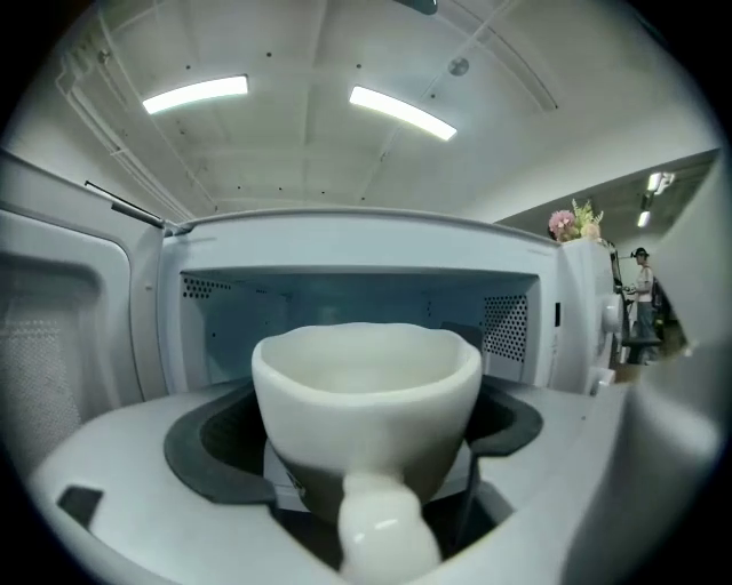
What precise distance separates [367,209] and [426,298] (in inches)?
11.39

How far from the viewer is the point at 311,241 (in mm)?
95

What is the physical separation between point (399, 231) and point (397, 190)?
4.929 metres

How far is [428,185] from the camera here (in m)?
3.675

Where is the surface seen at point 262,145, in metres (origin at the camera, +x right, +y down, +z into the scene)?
(-1.949, -2.774, 2.370)

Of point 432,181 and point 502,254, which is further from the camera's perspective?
point 432,181

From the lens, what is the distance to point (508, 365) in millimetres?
141

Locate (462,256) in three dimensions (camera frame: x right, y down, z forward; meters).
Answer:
(0.063, -0.024, 0.104)

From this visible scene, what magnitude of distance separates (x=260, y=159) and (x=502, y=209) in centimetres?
463.6

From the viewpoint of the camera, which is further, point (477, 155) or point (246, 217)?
point (477, 155)

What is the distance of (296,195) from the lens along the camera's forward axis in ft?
13.883

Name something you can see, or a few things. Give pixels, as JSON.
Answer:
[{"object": "cup", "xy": [366, 383]}]

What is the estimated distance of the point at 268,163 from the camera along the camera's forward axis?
289.7 centimetres

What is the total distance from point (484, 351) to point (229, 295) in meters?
0.289

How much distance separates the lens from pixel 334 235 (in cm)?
9.6

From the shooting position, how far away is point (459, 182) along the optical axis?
286.7cm

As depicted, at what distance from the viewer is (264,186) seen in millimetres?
3641

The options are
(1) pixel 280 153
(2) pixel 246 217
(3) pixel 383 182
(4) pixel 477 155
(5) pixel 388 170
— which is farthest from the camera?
(3) pixel 383 182
